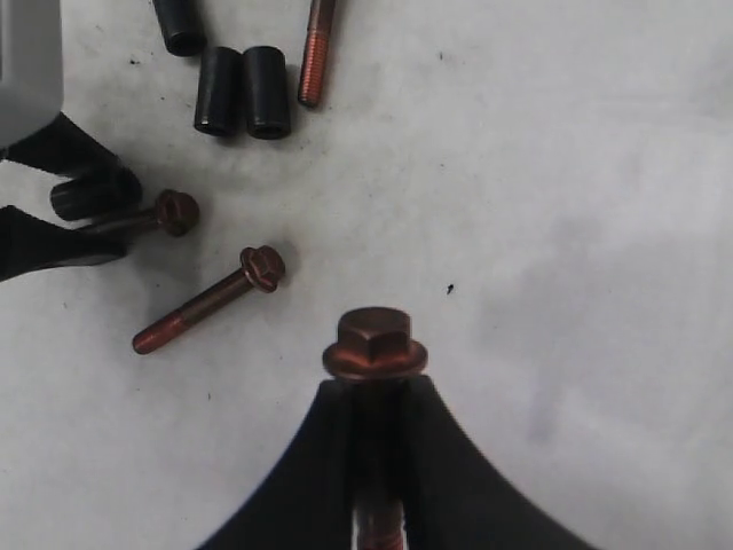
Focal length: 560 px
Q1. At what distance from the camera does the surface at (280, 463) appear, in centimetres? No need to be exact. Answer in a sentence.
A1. It's about 9 centimeters away.

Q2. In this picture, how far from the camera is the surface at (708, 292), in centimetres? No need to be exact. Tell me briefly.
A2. Approximately 19 centimeters.

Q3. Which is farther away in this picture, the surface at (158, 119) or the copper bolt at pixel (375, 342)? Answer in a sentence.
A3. The surface at (158, 119) is the more distant one.

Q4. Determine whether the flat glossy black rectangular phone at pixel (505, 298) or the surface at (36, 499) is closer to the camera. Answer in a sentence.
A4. I don't see any flat glossy black rectangular phone in this image.

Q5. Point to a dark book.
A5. I can't find the dark book in this picture.

